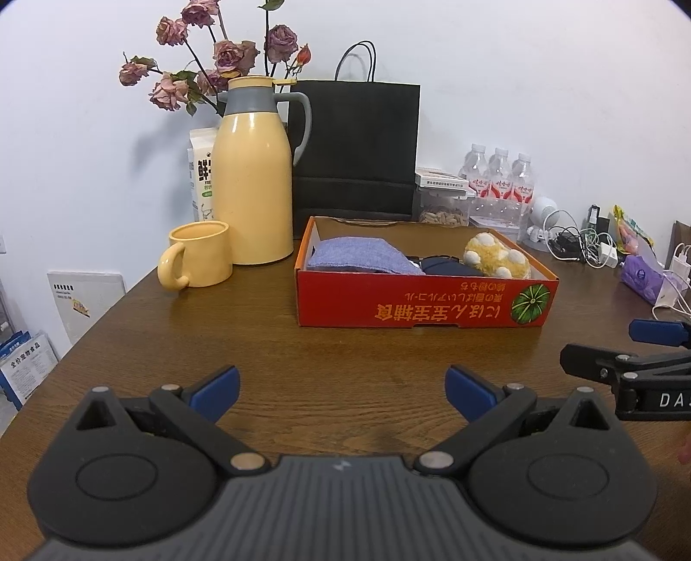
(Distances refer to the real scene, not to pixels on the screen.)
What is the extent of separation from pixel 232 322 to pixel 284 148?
29.0 cm

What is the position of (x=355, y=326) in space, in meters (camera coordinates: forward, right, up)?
(0.367, 0.014, -0.043)

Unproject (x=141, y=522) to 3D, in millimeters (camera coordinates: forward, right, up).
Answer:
(35, -34, -39)

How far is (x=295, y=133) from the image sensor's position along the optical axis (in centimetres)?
57.3

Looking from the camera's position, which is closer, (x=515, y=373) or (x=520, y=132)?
(x=515, y=373)

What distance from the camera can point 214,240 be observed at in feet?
1.413

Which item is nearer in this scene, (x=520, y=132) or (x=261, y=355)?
(x=261, y=355)

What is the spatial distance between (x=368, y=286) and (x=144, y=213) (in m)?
0.731

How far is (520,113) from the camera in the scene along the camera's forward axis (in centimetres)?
61.7

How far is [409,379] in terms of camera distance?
0.294m

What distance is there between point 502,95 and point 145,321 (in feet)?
2.779

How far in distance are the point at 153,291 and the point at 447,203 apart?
0.551m

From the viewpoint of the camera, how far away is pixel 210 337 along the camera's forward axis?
341 millimetres

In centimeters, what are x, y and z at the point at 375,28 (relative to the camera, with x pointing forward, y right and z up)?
(54.9, 7.4, 58.4)

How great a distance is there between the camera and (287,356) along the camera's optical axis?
32.1 cm

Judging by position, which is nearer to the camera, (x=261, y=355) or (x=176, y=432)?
(x=176, y=432)

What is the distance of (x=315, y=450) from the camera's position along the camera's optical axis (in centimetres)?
21.8

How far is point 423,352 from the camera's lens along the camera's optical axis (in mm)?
332

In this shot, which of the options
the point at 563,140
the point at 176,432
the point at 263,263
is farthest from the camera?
the point at 563,140

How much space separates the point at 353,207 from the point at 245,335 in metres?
0.375

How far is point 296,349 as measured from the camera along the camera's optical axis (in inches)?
13.02

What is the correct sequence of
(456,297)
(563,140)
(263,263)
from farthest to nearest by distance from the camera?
(563,140), (263,263), (456,297)

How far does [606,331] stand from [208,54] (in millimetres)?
972
